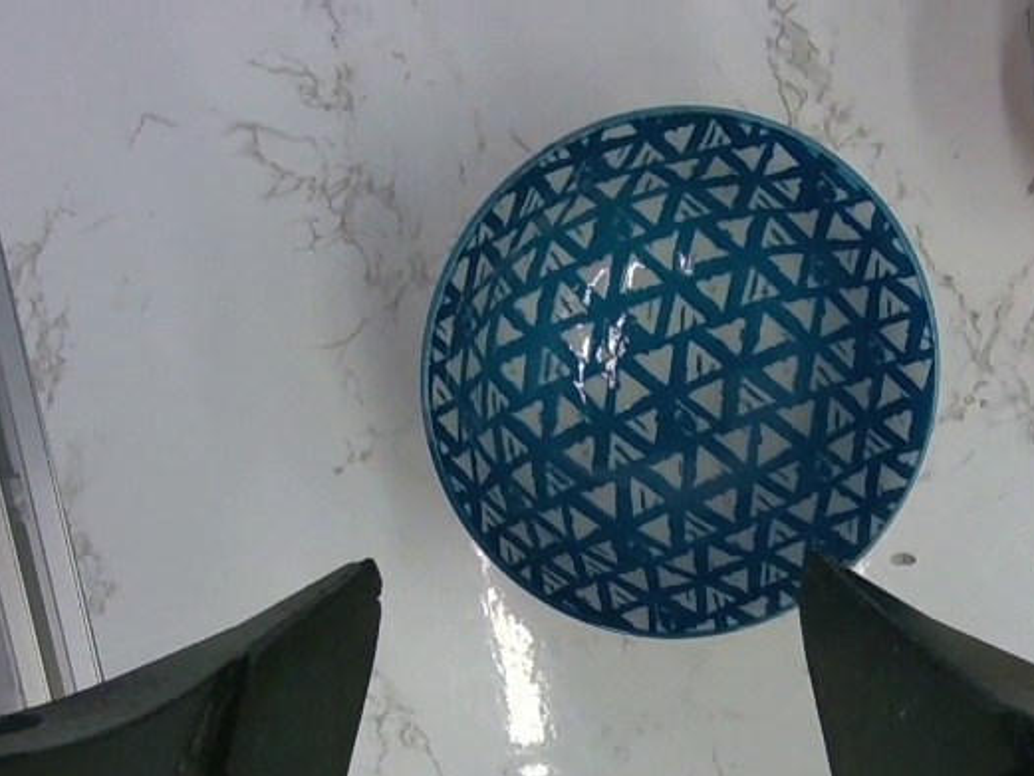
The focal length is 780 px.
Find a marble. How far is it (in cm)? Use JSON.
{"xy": [235, 187], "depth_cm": 24.6}
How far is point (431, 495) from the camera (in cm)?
26.3
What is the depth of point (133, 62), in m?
0.240
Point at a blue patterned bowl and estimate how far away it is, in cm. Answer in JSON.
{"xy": [679, 358], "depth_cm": 22.0}
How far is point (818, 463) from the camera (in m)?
0.205
